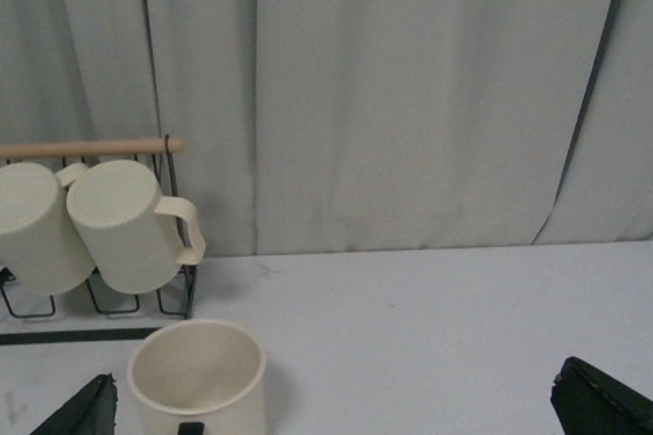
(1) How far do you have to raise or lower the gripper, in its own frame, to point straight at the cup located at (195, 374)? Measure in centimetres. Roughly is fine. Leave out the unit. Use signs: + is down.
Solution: 23
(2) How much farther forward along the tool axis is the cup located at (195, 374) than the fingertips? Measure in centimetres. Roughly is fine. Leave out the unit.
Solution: 25
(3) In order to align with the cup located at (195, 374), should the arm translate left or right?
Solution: left
